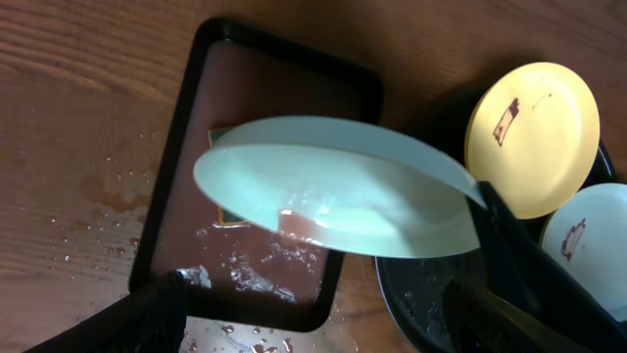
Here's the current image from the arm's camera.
Give the depth of the point at [501, 47] relative to the camera. I need it in cm.
Roughly 40.1 cm.
Tell me the depth offset from the basin near [284, 98] to the yellow plate near [534, 137]. I need it in cm.
Around 5.8 cm deeper.
Quick one: depth of the wet black tray near [421, 293] in cm?
Close to 37.7 cm.
So how far away from us is the point at [424, 74] in this picture in cm?
The depth is 37.7 cm.
Give me the range from the camera to the point at [276, 213]. I need it in cm.
Depth: 25.3 cm.
